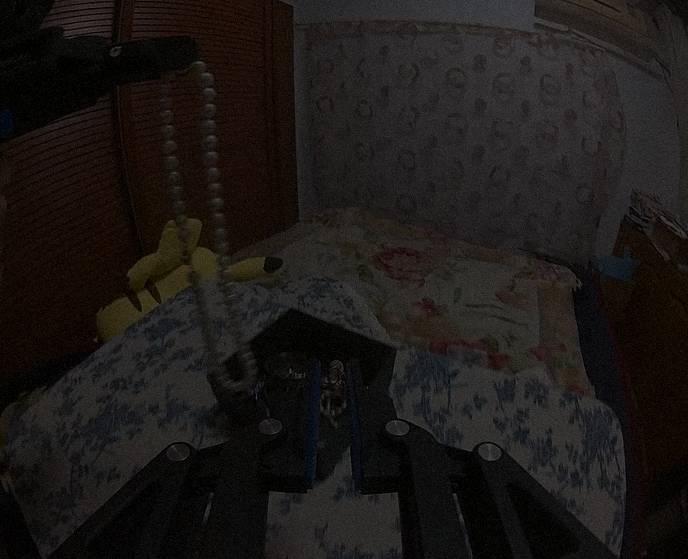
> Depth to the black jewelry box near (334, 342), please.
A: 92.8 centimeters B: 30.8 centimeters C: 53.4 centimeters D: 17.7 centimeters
B
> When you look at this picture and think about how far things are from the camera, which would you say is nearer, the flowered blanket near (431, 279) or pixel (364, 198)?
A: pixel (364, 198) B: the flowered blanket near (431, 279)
B
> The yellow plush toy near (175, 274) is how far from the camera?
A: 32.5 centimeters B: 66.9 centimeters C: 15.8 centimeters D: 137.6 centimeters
B
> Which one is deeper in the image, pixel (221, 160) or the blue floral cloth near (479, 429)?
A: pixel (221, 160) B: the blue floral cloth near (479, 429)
A
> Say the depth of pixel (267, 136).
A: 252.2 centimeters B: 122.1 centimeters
B
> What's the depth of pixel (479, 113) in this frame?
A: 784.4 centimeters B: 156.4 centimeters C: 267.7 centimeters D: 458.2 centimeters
B
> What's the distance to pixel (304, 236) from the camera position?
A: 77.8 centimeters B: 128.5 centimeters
B
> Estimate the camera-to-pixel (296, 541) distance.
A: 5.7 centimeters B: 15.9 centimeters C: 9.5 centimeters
B
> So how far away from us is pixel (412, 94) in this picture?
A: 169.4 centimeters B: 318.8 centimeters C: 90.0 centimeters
A
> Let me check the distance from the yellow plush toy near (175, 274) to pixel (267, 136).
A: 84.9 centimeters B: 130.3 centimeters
A
